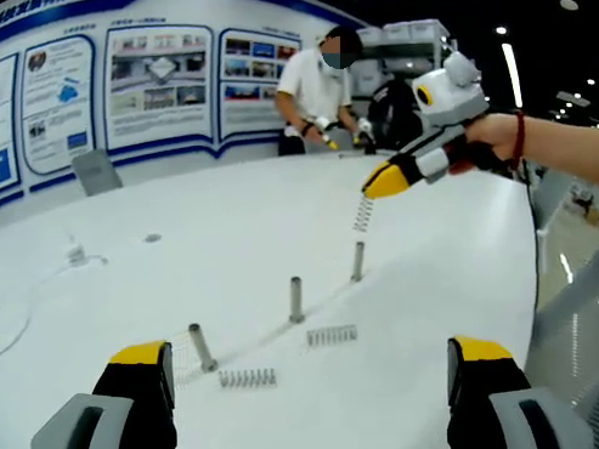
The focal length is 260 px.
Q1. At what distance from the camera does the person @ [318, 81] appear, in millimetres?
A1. 1335

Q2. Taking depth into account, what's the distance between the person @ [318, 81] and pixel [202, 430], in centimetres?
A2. 156.3

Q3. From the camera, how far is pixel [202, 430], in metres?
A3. 0.152

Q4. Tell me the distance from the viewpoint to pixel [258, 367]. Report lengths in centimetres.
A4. 22.2

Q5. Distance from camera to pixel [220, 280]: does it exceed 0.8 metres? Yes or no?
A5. no

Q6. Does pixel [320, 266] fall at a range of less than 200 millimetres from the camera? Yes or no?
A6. no

